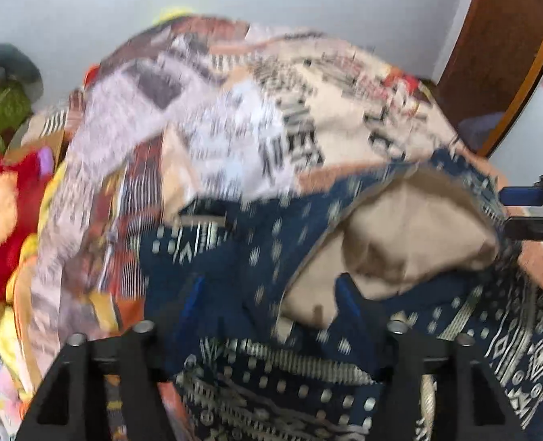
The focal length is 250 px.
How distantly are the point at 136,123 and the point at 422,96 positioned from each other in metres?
0.604

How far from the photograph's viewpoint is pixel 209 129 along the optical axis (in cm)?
30.3

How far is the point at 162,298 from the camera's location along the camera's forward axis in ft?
0.705

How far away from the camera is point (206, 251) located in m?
0.256

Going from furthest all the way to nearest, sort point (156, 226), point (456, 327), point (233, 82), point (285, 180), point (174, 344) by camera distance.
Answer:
point (233, 82) → point (285, 180) → point (156, 226) → point (456, 327) → point (174, 344)

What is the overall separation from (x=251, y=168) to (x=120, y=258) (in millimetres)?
193

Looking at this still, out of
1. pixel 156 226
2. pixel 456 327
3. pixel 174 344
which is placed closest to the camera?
pixel 174 344

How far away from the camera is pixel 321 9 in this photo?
106.8 cm

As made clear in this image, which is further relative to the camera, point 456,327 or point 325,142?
point 325,142

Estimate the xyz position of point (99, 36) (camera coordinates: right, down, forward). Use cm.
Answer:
(-91.3, -96.5, 78.1)

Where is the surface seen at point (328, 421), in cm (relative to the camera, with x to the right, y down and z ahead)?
(4.6, 16.5, 14.9)

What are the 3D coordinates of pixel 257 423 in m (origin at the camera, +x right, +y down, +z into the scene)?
(-0.012, 0.181, 0.165)

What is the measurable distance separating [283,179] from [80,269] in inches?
10.48

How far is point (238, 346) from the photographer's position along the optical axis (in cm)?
21.6

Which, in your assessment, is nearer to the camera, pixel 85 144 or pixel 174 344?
pixel 174 344

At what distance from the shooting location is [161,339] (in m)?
0.070

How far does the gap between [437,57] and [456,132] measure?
32.38 inches

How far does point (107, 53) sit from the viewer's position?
35.10 inches

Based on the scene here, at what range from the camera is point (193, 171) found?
0.310 metres

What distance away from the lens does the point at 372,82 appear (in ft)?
1.377

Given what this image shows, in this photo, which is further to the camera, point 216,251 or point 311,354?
point 216,251

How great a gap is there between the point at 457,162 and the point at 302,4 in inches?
54.65

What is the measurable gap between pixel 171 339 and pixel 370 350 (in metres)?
0.065
